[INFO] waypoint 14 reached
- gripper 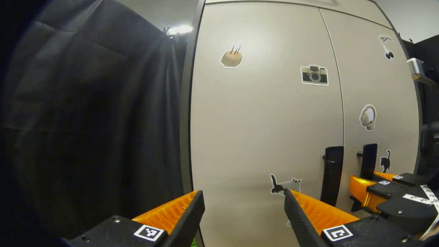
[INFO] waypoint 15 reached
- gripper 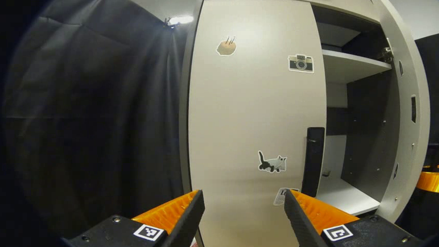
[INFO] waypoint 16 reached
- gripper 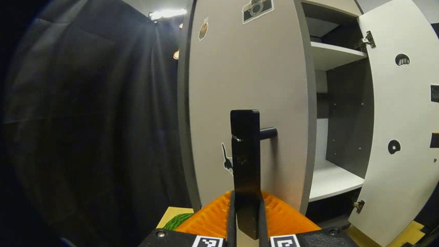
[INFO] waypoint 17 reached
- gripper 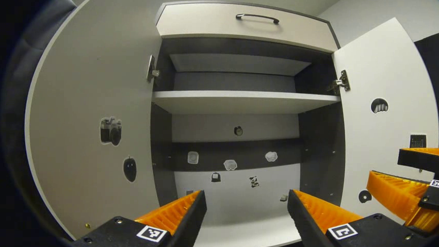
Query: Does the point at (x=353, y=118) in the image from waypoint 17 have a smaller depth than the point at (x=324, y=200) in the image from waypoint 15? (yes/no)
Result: yes
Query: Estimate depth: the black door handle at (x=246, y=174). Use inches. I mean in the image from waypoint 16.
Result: roughly 4.5 in
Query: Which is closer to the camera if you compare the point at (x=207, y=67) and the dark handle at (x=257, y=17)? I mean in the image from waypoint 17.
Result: the dark handle at (x=257, y=17)
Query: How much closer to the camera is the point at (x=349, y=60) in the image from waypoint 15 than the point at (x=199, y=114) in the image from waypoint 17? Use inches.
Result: 13.0 in
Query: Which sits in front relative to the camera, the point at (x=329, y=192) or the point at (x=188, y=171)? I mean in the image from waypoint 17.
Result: the point at (x=329, y=192)
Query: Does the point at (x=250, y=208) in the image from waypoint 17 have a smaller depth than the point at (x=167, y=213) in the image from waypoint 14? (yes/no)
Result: no
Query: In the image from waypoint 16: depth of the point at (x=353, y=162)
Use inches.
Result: roughly 16.0 in
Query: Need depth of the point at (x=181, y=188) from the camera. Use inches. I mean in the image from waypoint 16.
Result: roughly 38.7 in
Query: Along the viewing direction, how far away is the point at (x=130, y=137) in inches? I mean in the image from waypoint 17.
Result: roughly 8.9 in
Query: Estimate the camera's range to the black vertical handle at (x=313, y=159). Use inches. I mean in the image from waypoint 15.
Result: roughly 8.9 in
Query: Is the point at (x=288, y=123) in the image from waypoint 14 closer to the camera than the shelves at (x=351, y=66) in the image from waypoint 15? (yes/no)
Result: yes
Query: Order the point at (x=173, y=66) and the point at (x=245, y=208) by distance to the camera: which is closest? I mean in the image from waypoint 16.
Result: the point at (x=245, y=208)
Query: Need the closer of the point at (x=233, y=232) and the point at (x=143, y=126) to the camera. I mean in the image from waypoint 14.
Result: the point at (x=233, y=232)
